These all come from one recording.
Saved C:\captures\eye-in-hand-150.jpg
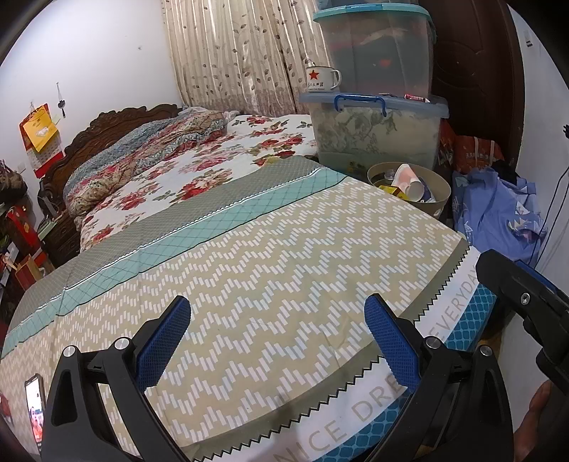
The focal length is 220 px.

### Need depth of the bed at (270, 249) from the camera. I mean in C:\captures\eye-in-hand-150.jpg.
roughly 31.0 cm

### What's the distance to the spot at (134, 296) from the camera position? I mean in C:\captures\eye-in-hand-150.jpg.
roughly 26.8 cm

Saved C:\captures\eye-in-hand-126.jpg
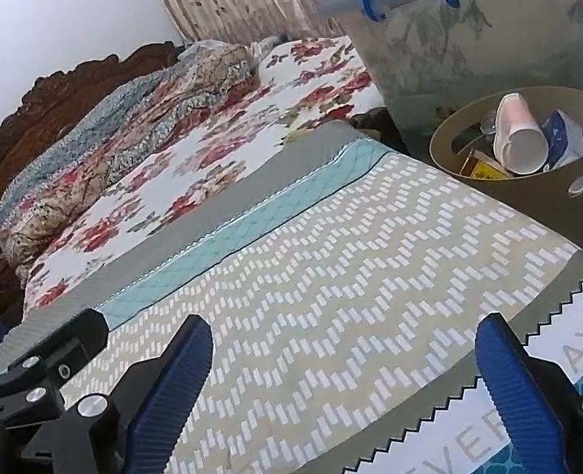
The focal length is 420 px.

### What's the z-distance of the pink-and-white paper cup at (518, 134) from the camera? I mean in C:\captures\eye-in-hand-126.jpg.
roughly 37.0 cm

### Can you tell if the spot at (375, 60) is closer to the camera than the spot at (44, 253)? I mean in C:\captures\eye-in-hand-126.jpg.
yes

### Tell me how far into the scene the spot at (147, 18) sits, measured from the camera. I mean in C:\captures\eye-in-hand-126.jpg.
roughly 228.5 cm

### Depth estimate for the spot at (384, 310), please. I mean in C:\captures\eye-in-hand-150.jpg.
roughly 9.1 cm

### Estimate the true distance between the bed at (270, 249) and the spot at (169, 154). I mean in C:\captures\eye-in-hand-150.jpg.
roughly 134.8 cm

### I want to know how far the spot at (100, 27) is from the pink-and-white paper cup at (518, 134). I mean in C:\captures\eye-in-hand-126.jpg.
roughly 253.7 cm

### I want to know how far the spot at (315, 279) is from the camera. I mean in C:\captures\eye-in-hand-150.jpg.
roughly 25.7 cm

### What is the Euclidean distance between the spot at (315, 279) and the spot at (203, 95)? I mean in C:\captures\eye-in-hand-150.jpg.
roughly 218.9 cm

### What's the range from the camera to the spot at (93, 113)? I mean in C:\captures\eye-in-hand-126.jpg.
roughly 207.6 cm

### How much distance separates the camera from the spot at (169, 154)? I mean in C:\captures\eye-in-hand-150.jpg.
roughly 127.4 cm

